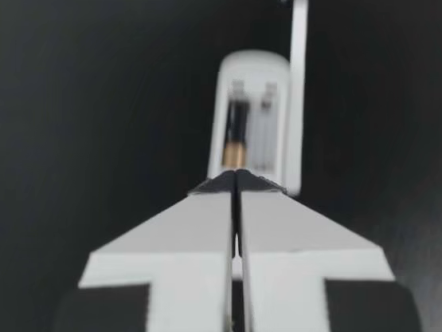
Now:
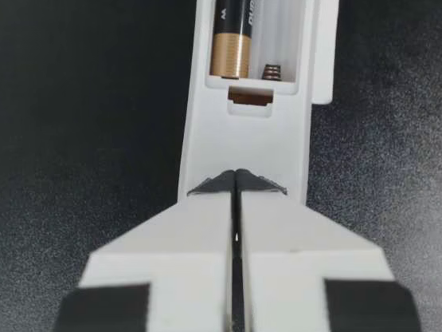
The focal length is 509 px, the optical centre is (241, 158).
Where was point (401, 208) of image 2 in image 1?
hidden
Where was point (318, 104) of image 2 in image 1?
[291, 190]
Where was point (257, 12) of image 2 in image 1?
[251, 130]
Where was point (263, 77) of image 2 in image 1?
[254, 168]
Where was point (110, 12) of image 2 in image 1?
[158, 133]
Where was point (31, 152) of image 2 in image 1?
[100, 221]
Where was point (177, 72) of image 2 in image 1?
[199, 169]
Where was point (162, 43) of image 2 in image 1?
[190, 152]
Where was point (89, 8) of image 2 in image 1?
[145, 131]
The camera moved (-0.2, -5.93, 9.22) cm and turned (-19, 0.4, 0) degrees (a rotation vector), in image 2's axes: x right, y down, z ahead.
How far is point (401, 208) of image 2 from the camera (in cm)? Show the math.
Match in image 1: hidden, so can't triangulate
Estimated depth ≈ 19.7 cm
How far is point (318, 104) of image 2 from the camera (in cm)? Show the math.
Match in image 1: (291, 190)
Lens distortion: small
Corrected for the turn = (291, 190) rotated by (19, -0.4, 0) degrees = (289, 18)
Disparity in y = 18 - 104 = -86 px
Pixels from centre = 18 - 158 = -140 px
Depth = (focal length * move down - pixels from centre * move ahead) / disparity = (509 * (-5.93) - (-140) * 9.22) / (-86) = (-3018.37 - (-1290.8)) / (-86) = -1727.57 / (-86) = 20.1 cm
